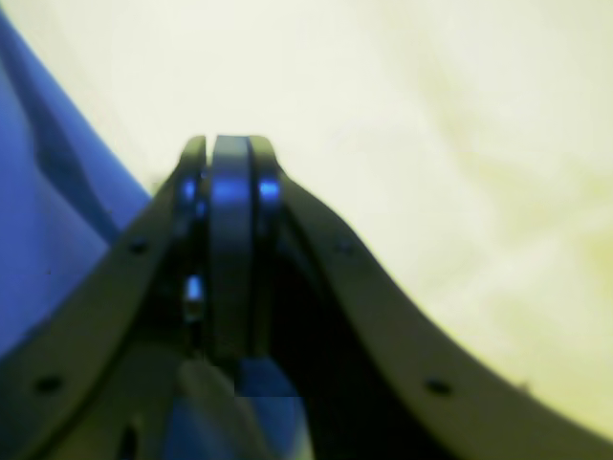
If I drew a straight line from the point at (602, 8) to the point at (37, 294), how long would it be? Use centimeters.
About 18.6 centimeters.
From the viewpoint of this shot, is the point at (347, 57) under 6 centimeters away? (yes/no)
no
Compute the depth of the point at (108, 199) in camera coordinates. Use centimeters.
Maybe 14.1 centimeters.
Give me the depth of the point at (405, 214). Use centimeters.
Close to 16.2 centimeters.
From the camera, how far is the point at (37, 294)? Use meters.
0.139 meters from the camera.
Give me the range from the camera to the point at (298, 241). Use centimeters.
Close to 8.9 centimeters.
